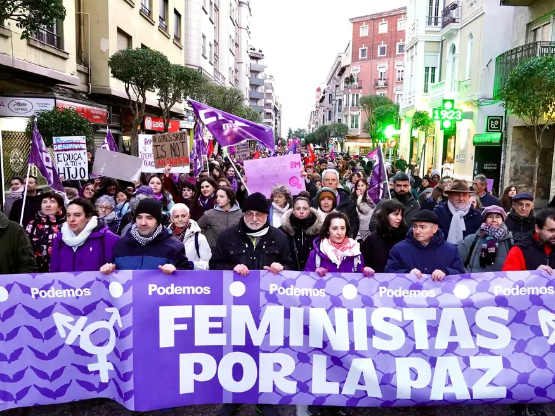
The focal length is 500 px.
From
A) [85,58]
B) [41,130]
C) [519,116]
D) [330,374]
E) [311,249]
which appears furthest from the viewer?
[85,58]

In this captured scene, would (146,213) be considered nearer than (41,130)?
Yes

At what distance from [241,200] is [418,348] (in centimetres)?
774

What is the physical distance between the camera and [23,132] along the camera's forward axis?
13.7 metres

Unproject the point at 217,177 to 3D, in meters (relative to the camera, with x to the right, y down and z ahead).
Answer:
(-1.60, -0.80, 13.51)

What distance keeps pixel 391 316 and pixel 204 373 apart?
61.3 inches

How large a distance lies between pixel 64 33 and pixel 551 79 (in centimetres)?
1410

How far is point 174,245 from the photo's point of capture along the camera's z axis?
4.43 m

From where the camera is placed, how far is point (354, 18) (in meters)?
71.9

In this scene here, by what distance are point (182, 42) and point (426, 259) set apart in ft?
96.9

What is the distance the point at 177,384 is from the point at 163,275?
34.2 inches

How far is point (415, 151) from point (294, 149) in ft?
61.8

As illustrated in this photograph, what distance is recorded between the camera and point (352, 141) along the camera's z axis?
7326 centimetres

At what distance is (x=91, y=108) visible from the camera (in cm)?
1737

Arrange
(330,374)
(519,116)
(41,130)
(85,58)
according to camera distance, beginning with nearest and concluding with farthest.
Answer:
(330,374) → (41,130) → (519,116) → (85,58)

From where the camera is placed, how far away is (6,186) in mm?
13380

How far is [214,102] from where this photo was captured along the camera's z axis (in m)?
30.6

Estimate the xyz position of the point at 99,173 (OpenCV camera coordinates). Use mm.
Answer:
(-3260, -635, 9442)

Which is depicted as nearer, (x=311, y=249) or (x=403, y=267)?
(x=403, y=267)

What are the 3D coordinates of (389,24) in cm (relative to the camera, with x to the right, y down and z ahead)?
(1526, -2508, 6802)

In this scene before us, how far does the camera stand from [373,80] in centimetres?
6919

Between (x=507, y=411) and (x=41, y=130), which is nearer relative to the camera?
(x=507, y=411)

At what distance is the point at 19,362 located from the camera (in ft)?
13.4
